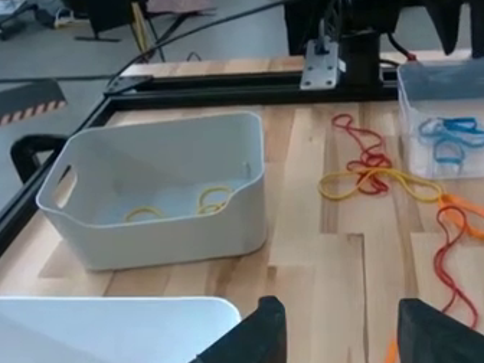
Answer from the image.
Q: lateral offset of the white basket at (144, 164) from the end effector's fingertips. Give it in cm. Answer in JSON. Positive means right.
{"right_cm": -18.1}
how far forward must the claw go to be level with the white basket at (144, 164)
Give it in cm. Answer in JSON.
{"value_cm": 40.5}
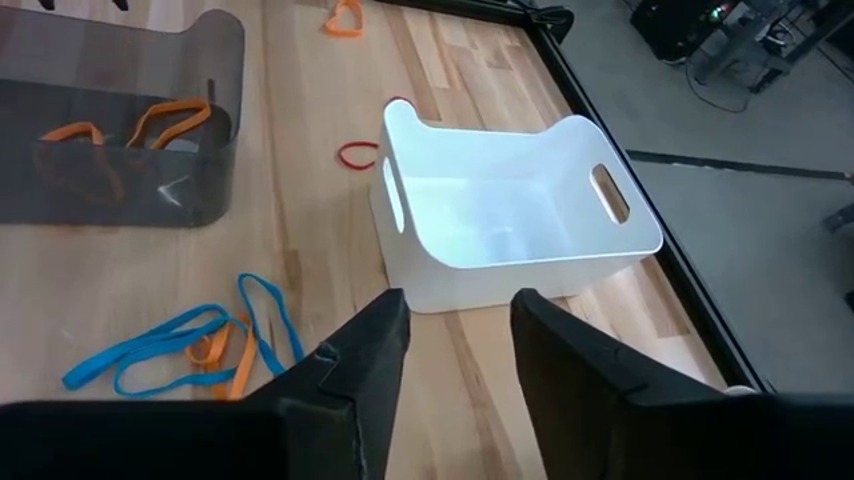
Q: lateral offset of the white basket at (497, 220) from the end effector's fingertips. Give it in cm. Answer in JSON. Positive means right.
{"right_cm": 5.0}
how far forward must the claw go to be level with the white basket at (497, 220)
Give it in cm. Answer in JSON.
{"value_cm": 26.7}
